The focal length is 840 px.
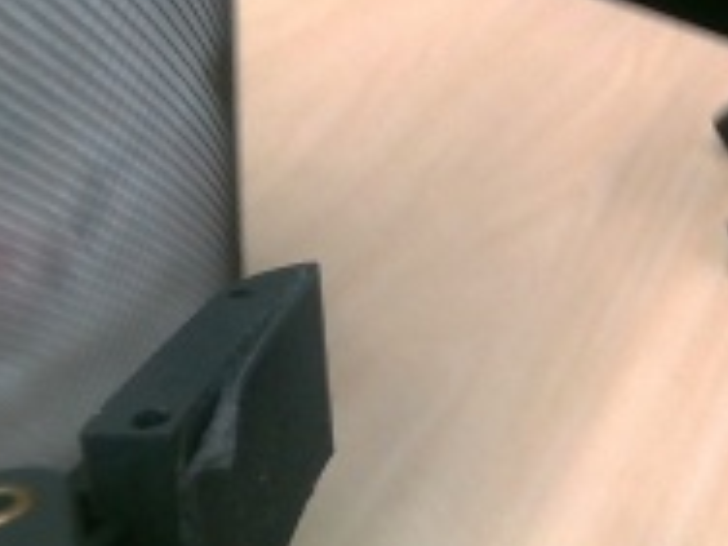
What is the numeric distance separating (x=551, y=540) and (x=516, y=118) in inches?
8.89

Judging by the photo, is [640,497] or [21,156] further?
[640,497]

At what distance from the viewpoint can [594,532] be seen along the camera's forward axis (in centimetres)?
24.8

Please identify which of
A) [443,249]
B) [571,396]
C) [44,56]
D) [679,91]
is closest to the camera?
[44,56]

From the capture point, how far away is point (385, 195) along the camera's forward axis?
1.189 feet

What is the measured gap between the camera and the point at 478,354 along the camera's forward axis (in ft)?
0.98

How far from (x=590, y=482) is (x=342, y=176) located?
17.4 centimetres

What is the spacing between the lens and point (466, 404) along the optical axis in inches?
11.15

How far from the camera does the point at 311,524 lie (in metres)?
0.25

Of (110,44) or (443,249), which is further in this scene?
(443,249)

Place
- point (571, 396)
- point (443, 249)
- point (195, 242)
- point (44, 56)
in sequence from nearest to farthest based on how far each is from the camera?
point (44, 56) < point (195, 242) < point (571, 396) < point (443, 249)

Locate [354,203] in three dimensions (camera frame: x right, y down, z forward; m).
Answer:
(-0.003, -0.029, 0.358)

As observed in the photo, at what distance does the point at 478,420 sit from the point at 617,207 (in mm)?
135

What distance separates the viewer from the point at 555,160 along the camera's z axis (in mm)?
385

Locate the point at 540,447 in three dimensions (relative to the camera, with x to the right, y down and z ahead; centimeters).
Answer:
(5.8, 5.7, 27.0)

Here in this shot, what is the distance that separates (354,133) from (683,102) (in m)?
0.18

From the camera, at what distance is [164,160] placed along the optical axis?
0.22 metres

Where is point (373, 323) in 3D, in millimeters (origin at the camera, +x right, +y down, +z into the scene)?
(5, 18, 309)

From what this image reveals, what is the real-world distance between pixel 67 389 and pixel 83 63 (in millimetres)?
90

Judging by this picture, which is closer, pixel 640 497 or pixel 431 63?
pixel 640 497

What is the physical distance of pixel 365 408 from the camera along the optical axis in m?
0.28

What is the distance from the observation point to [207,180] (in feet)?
0.81

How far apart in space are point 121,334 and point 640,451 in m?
0.16
